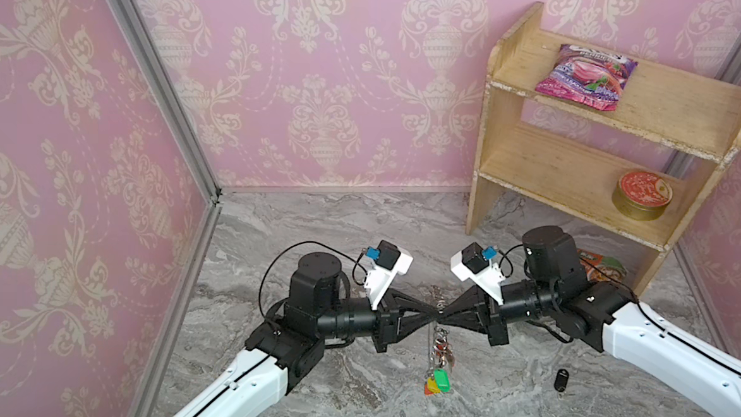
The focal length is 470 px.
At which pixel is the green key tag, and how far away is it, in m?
(442, 382), 0.729 m
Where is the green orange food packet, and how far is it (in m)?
(602, 268), 1.054 m
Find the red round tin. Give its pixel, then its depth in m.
(638, 195), 0.876 m
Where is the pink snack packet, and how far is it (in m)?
(595, 79), 0.759 m
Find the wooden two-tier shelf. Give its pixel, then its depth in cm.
(710, 112), 75.0 cm
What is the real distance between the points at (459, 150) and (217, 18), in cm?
60.0
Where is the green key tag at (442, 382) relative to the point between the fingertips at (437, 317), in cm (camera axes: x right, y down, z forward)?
0.8, 10.2, 0.4
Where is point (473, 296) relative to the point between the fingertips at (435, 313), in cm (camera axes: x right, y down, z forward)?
5.4, -3.0, -3.4
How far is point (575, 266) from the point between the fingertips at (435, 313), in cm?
21.9
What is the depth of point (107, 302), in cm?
85.6
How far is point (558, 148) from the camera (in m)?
1.02
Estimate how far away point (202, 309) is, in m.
1.01
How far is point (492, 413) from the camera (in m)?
0.86
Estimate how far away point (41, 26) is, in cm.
71.2
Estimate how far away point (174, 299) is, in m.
1.09
